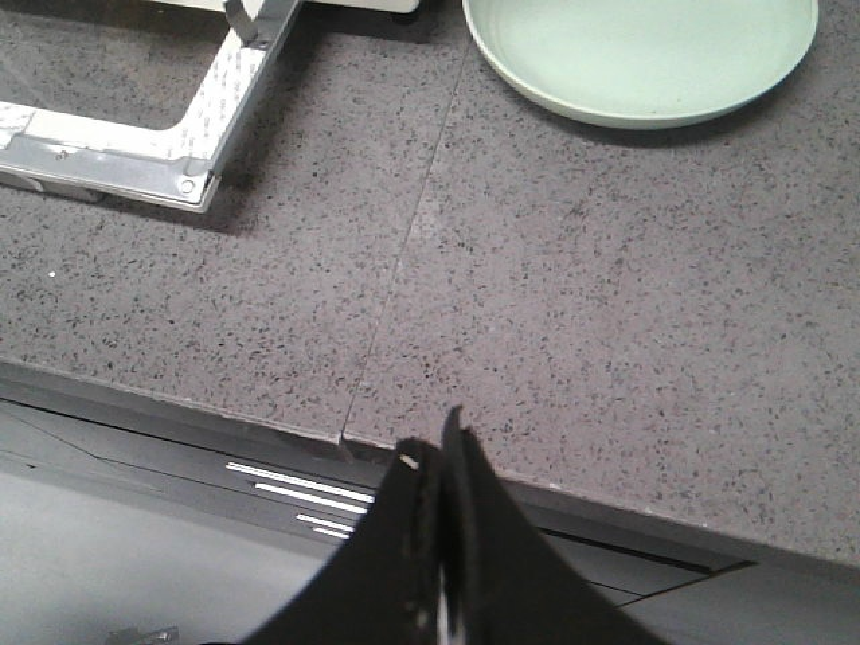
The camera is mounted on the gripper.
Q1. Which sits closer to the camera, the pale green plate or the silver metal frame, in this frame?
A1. The silver metal frame.

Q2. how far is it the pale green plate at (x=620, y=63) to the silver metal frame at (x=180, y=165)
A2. 25.2 cm.

